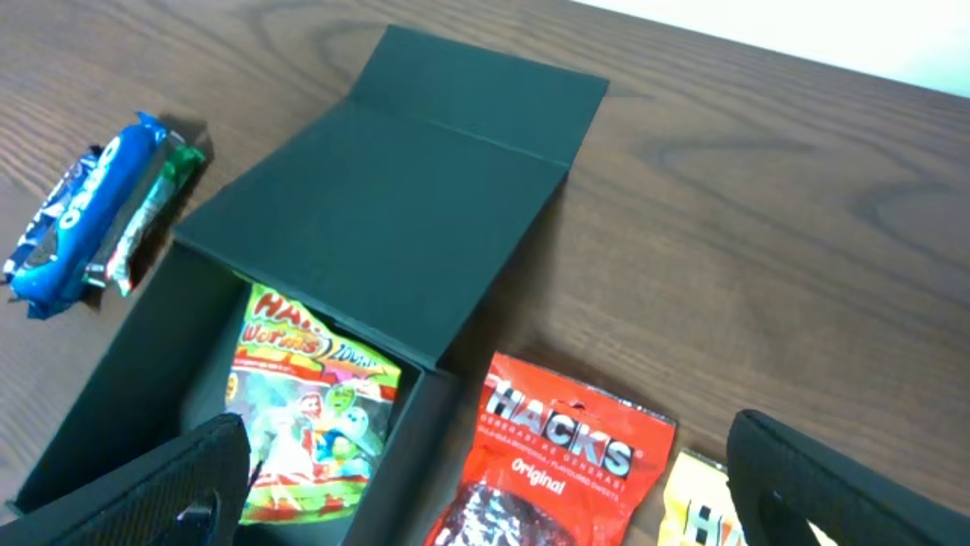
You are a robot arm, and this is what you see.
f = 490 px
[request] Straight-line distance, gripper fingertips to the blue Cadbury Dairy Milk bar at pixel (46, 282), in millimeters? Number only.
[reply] 445
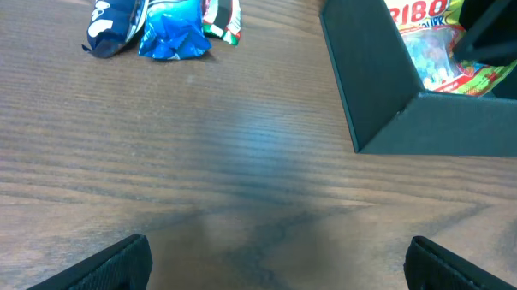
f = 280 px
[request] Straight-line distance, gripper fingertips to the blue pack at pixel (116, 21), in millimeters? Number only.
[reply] 206
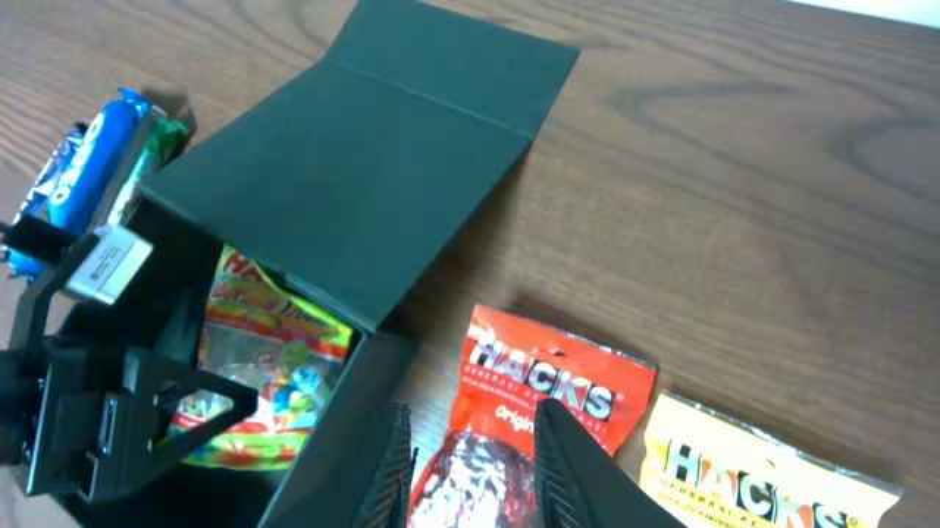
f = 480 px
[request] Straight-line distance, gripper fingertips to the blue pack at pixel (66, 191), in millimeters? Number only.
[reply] 449
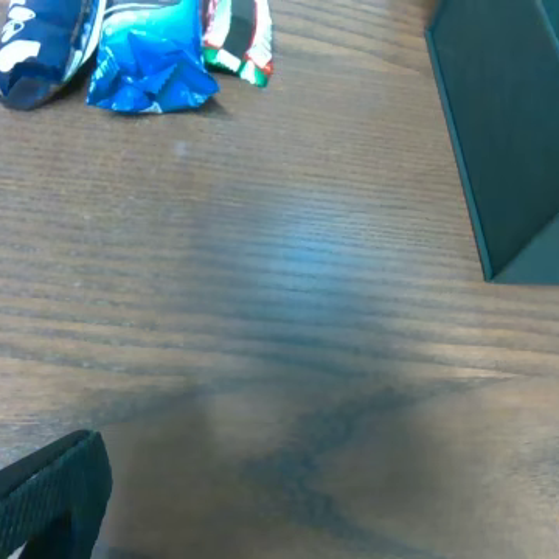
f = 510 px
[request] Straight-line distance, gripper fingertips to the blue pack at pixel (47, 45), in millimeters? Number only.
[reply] 206
